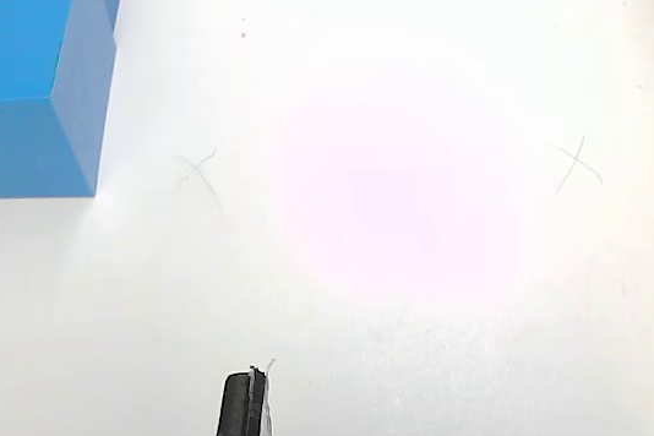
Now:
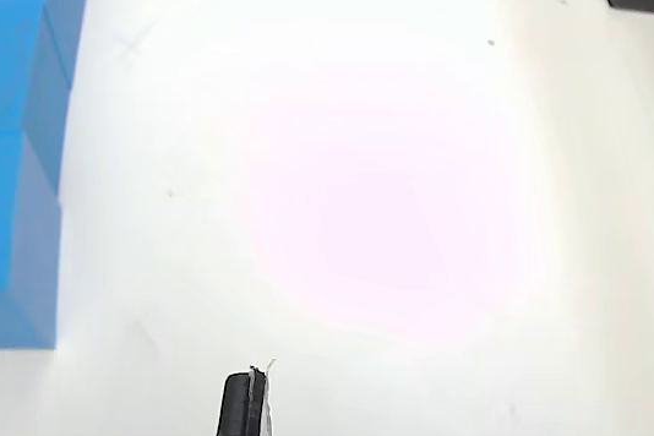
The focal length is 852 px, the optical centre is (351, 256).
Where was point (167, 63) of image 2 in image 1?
out of view
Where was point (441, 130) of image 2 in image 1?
[554, 3]
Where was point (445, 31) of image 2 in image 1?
out of view
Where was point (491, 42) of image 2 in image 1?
out of view
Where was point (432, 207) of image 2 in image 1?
[547, 77]
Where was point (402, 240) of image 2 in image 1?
[516, 107]
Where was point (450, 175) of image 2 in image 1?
[564, 48]
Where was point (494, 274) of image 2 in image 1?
[612, 153]
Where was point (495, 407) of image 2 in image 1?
[615, 295]
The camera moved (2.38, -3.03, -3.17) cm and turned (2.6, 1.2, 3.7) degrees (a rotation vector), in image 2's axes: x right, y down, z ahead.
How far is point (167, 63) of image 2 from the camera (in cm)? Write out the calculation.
Same point in image 1: out of view, so can't triangulate
Depth by eye ≈ 29.6 cm
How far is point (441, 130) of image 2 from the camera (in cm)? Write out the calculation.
Same point in image 1: (554, 3)
Lens distortion: too large to triangulate
Depth by eye ≈ 29.1 cm
